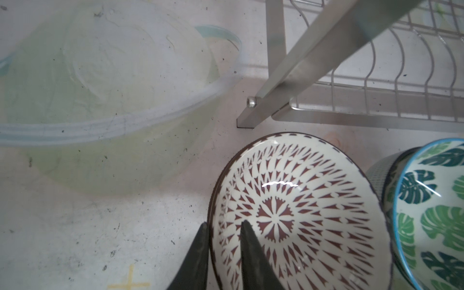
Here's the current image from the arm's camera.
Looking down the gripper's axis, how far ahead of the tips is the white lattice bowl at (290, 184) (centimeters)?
3.9cm
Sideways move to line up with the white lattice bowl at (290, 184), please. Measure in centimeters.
5.3cm to the right
